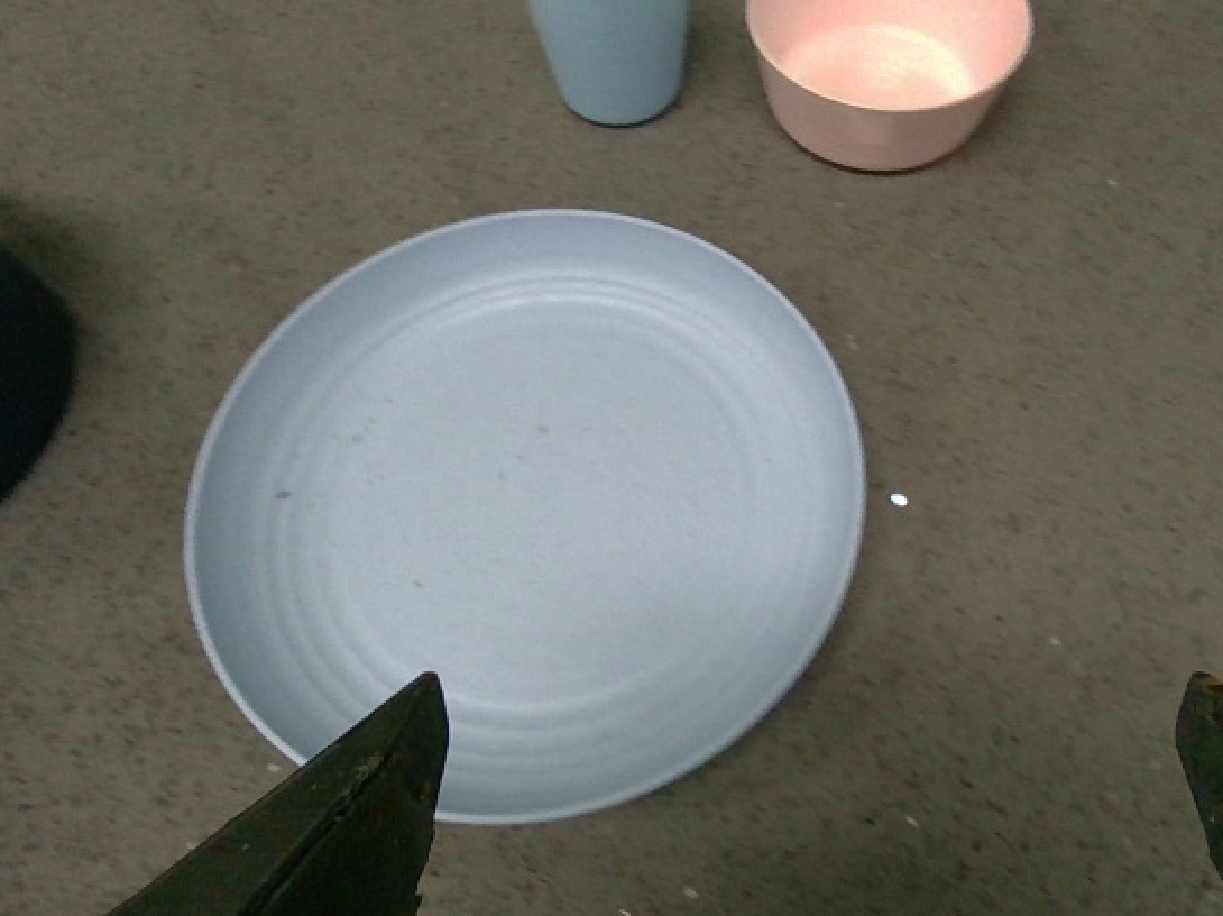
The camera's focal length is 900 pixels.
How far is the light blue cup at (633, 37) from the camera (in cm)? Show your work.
True size ≈ 6.1 cm
Edges: (539, 37), (685, 37)
Size in the image = 685 - 539 = 146 px
Distance from the camera = focal length · true size / size in the image = 900 · 6.1 / 146 = 37.6 cm
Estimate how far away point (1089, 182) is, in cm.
38.8
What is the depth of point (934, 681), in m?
0.292
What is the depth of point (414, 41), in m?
0.437
